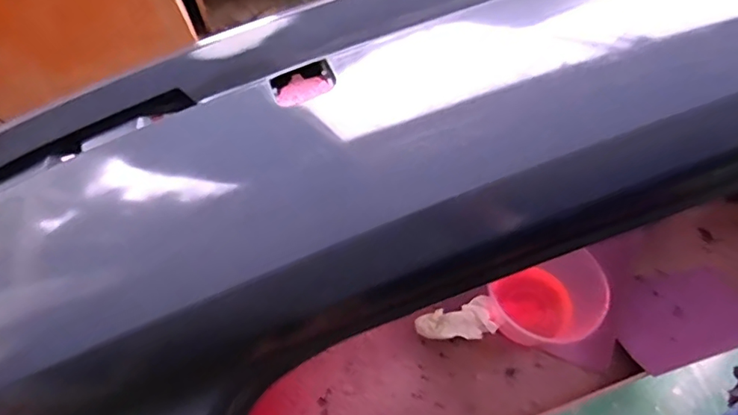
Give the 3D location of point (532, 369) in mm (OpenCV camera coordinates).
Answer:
(168, 166, 543)

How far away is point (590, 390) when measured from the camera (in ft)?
1.704

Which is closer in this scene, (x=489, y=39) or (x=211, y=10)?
(x=489, y=39)

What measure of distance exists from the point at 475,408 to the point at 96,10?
4.200ft

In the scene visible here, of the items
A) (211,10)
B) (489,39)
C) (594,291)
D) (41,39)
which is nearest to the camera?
(594,291)

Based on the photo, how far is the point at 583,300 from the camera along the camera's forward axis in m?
0.538

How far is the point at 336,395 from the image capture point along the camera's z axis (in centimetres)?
53.8

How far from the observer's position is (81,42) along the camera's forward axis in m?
1.339

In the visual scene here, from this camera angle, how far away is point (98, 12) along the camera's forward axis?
1.297 metres

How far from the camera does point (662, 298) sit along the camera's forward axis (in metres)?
0.570

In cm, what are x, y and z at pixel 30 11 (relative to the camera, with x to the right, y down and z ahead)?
(-77.9, -45.1, 122.0)

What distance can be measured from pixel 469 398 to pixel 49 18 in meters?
1.282

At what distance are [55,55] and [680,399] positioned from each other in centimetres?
178.3

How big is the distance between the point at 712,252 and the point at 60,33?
55.67 inches

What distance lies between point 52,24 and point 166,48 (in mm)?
269

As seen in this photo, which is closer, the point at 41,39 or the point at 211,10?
the point at 41,39

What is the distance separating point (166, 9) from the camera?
1.363 meters

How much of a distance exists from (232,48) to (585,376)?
1.488ft

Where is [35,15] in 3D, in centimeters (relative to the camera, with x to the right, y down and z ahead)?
(-77.4, -44.7, 123.2)

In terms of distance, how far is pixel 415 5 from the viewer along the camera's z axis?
470 mm

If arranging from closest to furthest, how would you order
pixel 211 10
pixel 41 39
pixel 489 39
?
pixel 489 39
pixel 41 39
pixel 211 10

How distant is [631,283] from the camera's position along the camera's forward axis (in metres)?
0.585

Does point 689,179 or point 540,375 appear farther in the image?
point 540,375
